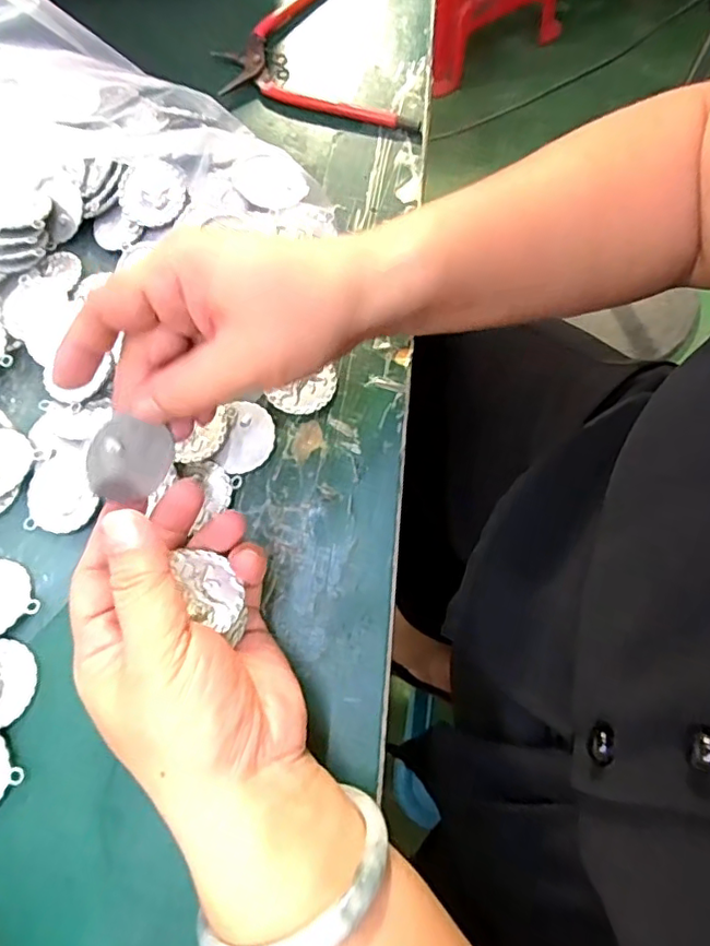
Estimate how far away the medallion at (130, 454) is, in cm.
24.8
